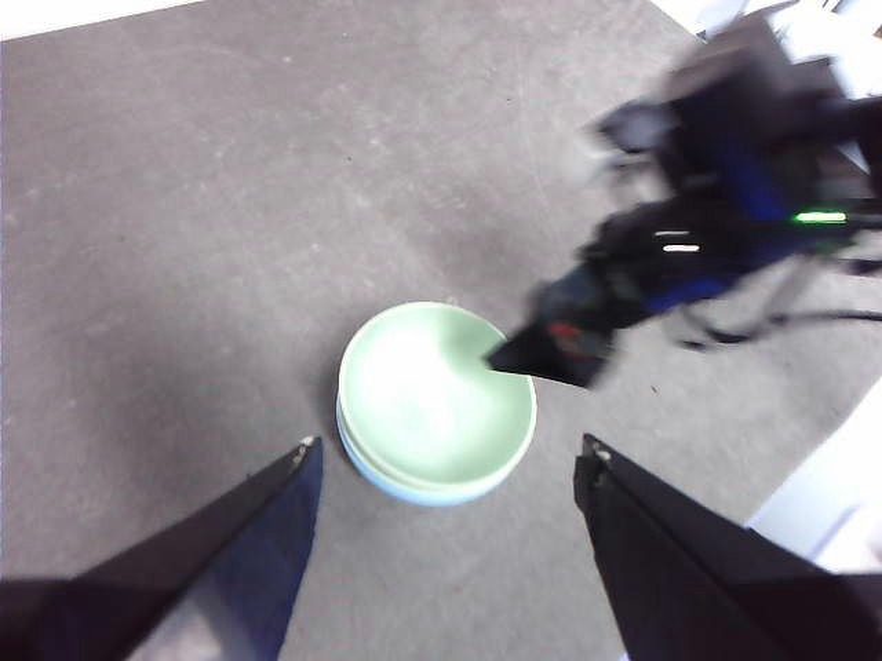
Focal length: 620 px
Input: How far away is the innermost green bowl at (438, 419) from the hand's fingertips, in m?
Output: 0.367
